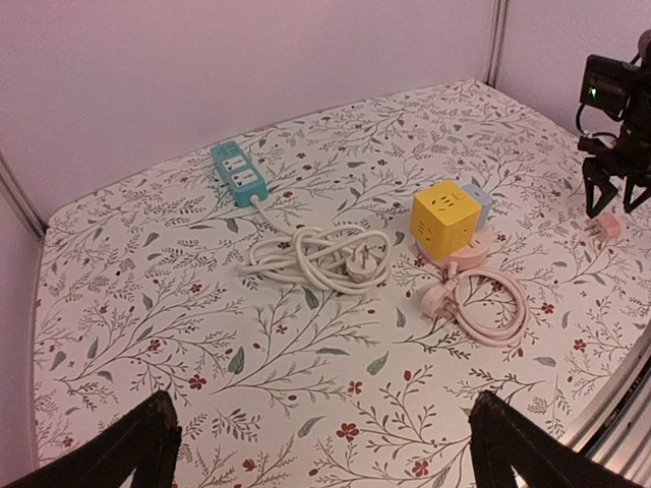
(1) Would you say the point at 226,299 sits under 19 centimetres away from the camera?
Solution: No.
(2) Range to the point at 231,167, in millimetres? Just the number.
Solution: 538
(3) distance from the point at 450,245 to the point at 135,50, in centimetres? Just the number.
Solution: 56.3
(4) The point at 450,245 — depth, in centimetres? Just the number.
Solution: 37.8
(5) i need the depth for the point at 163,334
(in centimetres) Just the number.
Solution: 36.9
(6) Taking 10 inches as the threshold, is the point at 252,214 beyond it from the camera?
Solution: Yes.
